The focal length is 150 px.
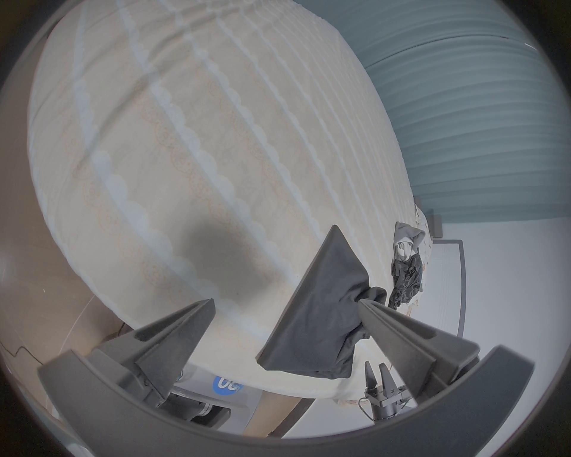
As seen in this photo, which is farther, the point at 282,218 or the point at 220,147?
the point at 282,218

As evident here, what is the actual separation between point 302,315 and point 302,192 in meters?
0.16

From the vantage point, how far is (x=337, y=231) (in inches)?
9.55

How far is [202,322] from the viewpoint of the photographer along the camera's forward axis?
74 mm

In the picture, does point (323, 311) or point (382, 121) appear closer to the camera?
point (323, 311)

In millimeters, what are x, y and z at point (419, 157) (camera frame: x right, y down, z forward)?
(1248, -652, 1052)

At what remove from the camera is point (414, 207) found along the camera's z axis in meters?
1.04

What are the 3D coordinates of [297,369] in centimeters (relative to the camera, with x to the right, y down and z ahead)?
(2.0, 20.5, 17.6)

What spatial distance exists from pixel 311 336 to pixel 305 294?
68 millimetres

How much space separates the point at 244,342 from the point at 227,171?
0.594 ft

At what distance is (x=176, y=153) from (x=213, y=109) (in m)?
0.07

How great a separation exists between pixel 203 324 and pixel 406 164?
177.8 cm

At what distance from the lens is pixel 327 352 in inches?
8.45

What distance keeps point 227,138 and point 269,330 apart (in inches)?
8.61

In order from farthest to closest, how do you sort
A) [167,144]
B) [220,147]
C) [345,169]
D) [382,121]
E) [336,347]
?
1. [382,121]
2. [345,169]
3. [336,347]
4. [220,147]
5. [167,144]

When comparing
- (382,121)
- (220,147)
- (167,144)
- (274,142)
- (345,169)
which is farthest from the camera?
(382,121)

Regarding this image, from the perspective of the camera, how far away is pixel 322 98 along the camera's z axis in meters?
0.26

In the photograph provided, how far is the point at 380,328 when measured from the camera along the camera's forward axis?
0.204 feet

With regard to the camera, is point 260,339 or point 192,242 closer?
point 192,242

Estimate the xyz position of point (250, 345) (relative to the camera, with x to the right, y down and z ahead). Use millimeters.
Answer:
(-38, 132, 146)

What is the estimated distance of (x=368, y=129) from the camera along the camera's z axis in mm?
426

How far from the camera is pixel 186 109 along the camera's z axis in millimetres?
112

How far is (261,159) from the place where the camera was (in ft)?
0.55
